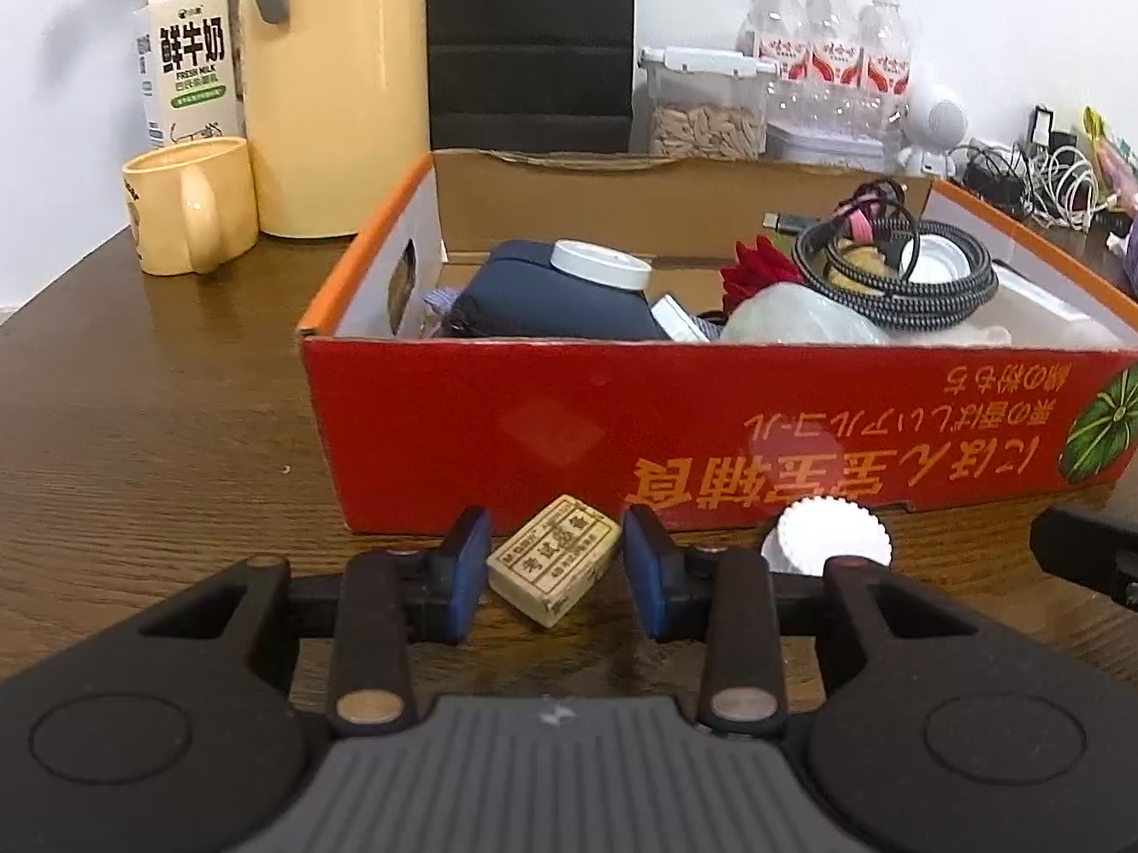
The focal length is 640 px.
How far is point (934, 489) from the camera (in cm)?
19.2
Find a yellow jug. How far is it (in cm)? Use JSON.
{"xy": [332, 48], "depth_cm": 36.3}
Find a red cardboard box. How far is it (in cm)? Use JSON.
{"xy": [479, 424], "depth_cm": 16.6}
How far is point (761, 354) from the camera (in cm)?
15.6
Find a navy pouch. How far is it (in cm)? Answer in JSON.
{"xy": [554, 306], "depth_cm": 21.6}
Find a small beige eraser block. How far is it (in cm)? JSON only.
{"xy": [554, 557], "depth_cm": 15.4}
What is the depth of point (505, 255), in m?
0.260
